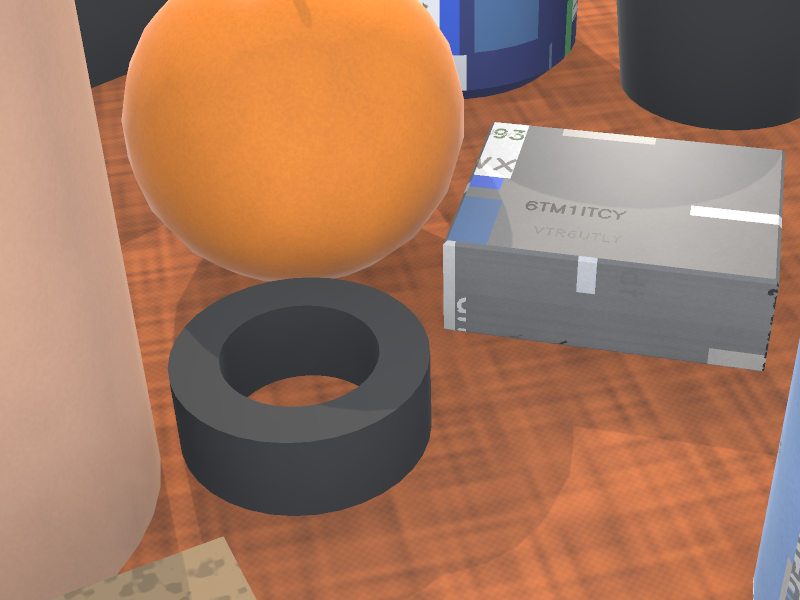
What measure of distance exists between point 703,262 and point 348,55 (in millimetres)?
85

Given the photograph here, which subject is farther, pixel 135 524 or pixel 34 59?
pixel 135 524

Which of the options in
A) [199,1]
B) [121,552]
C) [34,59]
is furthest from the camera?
[199,1]

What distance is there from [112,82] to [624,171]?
6.83 inches

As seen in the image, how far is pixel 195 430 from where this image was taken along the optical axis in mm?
252

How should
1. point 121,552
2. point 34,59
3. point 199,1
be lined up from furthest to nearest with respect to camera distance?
point 199,1 > point 121,552 > point 34,59

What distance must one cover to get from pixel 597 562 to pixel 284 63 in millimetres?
116

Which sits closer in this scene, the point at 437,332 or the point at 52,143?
the point at 52,143

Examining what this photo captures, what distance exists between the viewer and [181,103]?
0.274m

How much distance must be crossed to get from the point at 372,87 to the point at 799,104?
0.151 meters

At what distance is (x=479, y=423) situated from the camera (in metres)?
0.274

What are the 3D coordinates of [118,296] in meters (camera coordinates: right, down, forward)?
(-0.049, -0.001, 0.230)

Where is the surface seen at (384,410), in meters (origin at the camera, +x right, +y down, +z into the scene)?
(-0.003, 0.021, 0.249)

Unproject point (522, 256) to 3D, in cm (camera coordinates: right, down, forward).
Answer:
(2.6, -0.9, 28.2)

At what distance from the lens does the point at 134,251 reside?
1.078 ft

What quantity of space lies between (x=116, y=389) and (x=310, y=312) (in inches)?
2.26

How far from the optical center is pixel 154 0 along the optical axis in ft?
1.318

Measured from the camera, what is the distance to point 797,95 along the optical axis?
1.197ft

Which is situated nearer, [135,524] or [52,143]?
[52,143]

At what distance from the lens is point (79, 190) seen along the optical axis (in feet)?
0.683

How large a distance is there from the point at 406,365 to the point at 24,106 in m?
0.098

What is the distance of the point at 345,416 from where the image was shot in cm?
24.8

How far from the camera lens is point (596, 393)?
280 mm
